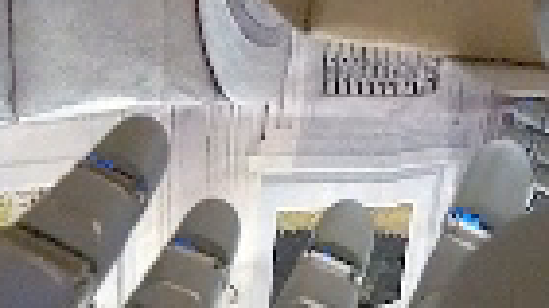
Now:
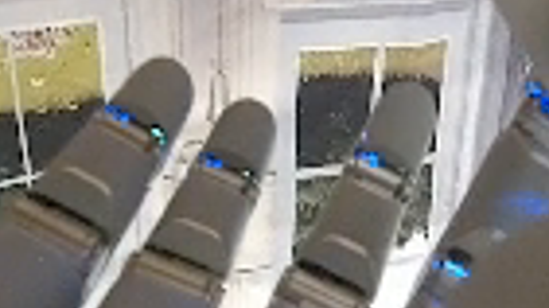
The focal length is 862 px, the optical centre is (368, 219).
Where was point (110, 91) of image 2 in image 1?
hidden
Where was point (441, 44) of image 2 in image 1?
[408, 206]
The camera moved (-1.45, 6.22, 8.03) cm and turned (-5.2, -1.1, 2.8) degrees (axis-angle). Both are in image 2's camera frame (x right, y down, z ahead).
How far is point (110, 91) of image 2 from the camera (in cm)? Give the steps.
Same point in image 1: hidden, so can't triangulate
Depth ≈ 78.9 cm
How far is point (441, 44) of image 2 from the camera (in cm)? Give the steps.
Same point in image 1: (408, 206)
Lens distortion: small, but non-square pixels can throw off triangulation
Depth ≈ 90.6 cm
